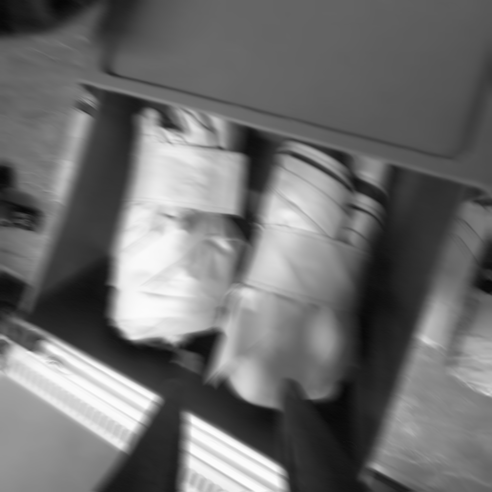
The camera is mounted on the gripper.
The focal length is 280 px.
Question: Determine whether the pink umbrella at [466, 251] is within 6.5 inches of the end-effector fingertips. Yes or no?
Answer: No

